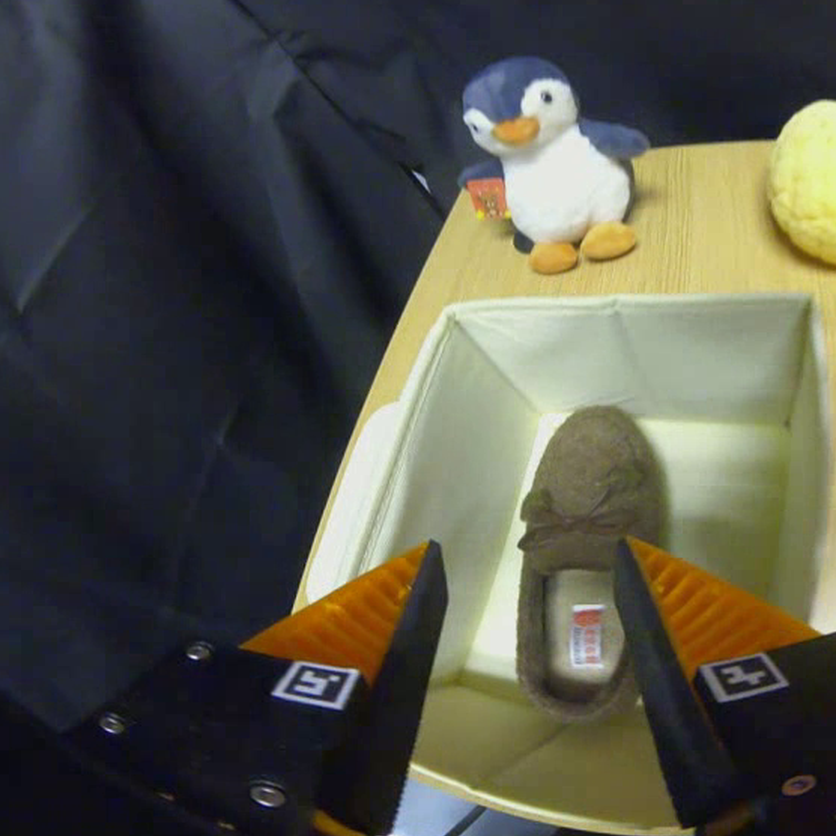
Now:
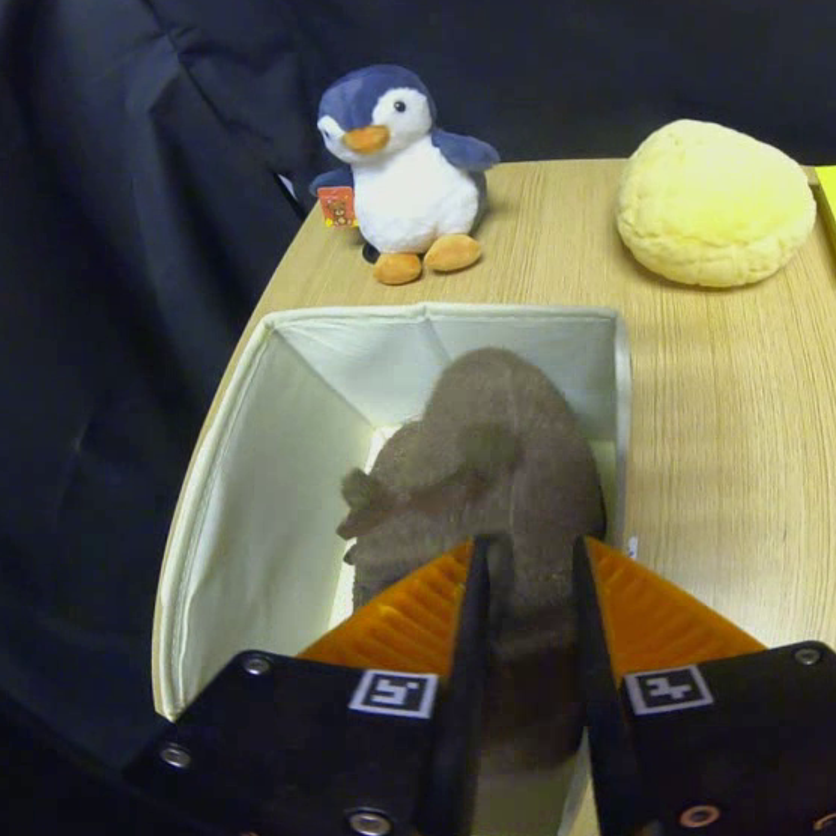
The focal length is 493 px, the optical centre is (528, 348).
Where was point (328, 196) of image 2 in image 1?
[478, 188]
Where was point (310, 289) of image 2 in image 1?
[462, 280]
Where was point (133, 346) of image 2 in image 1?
[276, 343]
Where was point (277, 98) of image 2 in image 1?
[401, 96]
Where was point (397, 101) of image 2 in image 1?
[544, 92]
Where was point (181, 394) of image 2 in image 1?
[329, 388]
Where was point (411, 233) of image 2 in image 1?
[566, 223]
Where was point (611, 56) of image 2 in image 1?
[734, 37]
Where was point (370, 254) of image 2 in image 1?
[523, 245]
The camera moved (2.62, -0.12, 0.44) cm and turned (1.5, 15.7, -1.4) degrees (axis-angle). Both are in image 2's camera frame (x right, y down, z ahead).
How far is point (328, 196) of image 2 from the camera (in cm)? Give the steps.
In image 1: (478, 188)
Lens distortion: too large to triangulate
Estimated depth ≈ 42.2 cm
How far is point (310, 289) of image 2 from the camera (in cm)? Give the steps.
In image 1: (462, 280)
Lens distortion: too large to triangulate
Estimated depth ≈ 49.3 cm
